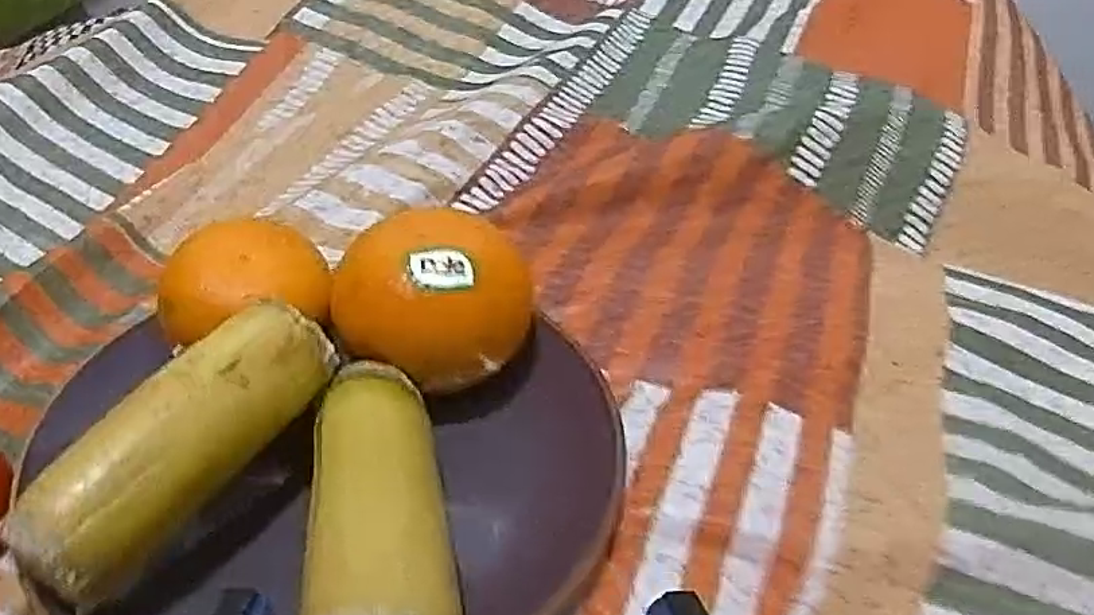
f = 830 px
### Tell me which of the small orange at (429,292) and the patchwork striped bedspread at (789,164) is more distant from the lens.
The patchwork striped bedspread

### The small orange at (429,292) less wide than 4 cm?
Nope

